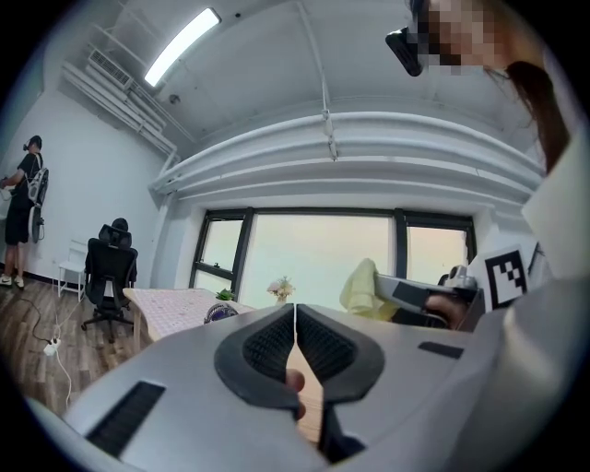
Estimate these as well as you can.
> For this image, is the yellow cloth at 359,290 less than 0.2 m away from the camera? Format: JSON
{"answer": true}
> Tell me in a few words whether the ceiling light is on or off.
Switched on
> depth of the spot at 359,223
Measure in metres. Format: JSON
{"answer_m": 1.34}
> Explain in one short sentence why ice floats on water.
Ice floats because it is less dense than liquid water.
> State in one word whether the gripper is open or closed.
Closed
> Now find how far the spot at 277,187 is from the spot at 219,314. Measure in metres. Format: JSON
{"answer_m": 1.22}
> Estimate the depth separation of the spot at 283,268 relative to the spot at 219,314. Measure in metres. Format: JSON
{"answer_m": 0.98}
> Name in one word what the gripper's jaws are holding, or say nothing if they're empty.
Nothing
